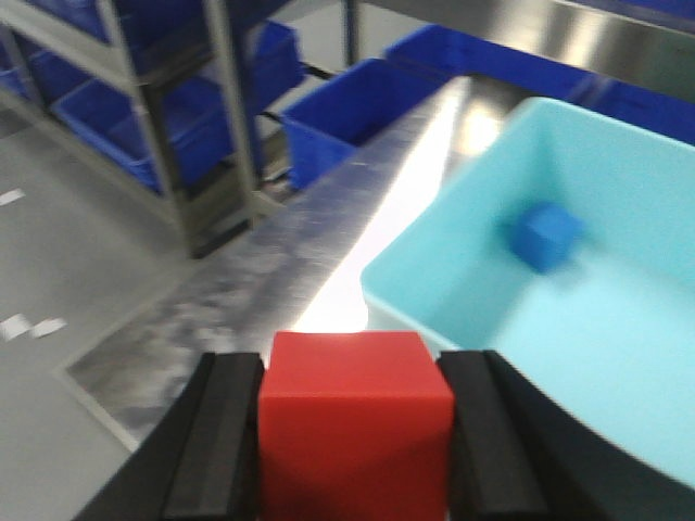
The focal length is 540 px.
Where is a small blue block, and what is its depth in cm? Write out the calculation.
Pixel: (543, 236)
Edges: (523, 263), (564, 208)
Span in the image = sqrt((564 - 523)**2 + (263 - 208)**2) = 69 px
Actual span ~ 5.2 cm
Distance from the camera = focal length * actual span / span in the image = 540 * 5.2 / 69 = 40.7 cm
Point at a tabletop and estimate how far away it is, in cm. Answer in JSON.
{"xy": [272, 281], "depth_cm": 41.1}
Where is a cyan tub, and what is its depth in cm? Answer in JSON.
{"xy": [630, 358], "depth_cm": 36.0}
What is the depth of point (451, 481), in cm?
9.6
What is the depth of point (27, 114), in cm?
173.2
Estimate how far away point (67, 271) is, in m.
1.44
